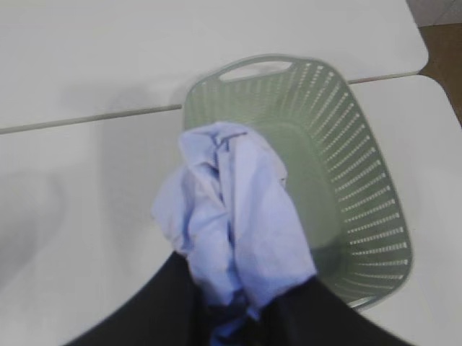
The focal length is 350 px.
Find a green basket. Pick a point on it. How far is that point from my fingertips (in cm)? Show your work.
Where the fingertips would meet: at (229, 233), depth ~ 12.1 cm
Green basket: at (361, 187), depth ~ 31.8 cm
Forward = object depth - fingertip depth = 31.8 - 12.1 = 19.7 cm
Right of the fingertips ~ 11.6 cm
Down from the fingertips ~ 0.0 cm
Straight-line distance = sqrt(forward**2 + right**2 + down**2) = sqrt(19.7**2 + 11.6**2 + 0.0**2) = 22.9 cm
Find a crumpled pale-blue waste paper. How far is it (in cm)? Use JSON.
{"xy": [231, 209], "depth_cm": 9.8}
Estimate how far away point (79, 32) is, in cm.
42.5
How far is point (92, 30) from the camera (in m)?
0.43
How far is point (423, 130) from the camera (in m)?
0.40
